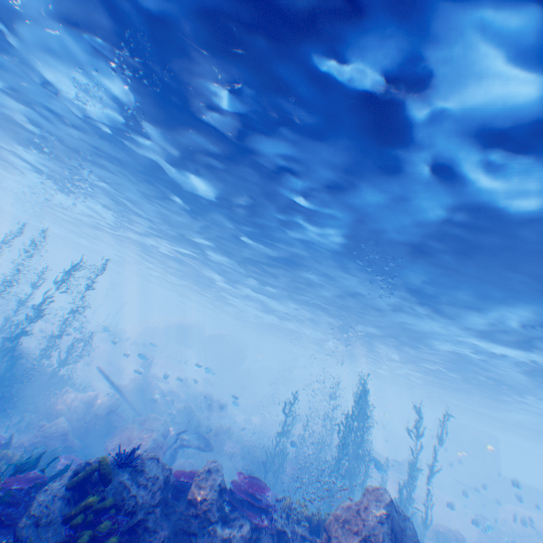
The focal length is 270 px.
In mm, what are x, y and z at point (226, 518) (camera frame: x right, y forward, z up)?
(-1124, 6723, -6124)

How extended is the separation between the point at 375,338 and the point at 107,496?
76.1ft

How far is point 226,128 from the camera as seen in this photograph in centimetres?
906

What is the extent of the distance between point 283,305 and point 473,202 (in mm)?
20674

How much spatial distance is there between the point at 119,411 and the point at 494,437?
4950 cm

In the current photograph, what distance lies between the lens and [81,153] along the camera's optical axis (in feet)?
48.4

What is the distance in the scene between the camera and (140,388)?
2084cm

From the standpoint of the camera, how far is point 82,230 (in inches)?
1282

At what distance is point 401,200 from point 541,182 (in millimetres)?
3256

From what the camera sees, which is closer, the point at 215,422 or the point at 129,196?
the point at 129,196

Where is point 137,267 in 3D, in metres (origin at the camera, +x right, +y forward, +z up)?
(-20.52, 41.44, 0.58)

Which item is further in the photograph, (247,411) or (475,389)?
(247,411)

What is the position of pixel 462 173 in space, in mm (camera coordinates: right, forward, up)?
(5095, 7230, 2610)

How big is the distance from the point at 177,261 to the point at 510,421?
45.6 m

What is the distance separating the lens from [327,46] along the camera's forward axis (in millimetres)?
5840

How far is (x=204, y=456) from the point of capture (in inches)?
685

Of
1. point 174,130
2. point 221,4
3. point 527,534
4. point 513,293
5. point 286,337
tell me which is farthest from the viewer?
point 286,337

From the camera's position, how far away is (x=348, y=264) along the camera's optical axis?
1422 centimetres

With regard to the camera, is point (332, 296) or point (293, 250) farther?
point (332, 296)

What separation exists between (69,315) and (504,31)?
65.5 feet

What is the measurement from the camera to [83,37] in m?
8.07

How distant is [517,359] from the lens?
54.5 ft

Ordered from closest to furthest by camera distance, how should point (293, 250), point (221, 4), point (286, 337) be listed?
point (221, 4)
point (293, 250)
point (286, 337)
